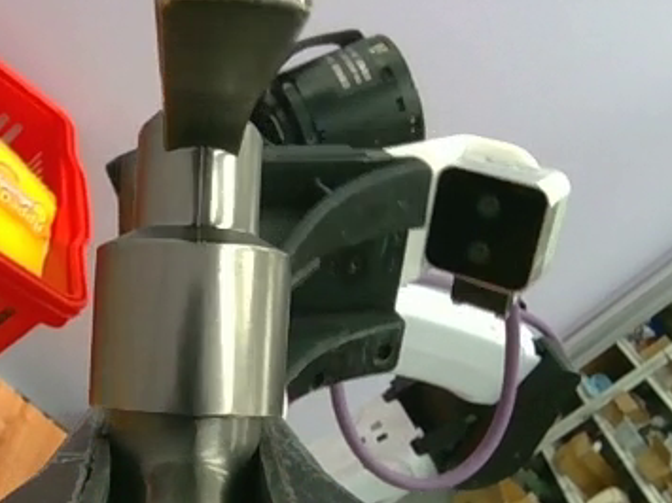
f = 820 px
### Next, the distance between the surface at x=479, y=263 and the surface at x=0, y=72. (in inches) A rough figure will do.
roughly 22 in

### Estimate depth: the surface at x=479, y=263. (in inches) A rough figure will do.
12 in, roughly.

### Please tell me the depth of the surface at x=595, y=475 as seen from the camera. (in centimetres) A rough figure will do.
Estimated at 517 cm.

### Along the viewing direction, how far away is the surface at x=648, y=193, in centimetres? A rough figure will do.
About 86 cm from the camera.

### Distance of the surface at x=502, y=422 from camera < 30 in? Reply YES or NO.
YES.

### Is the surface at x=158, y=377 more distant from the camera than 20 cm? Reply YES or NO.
NO.

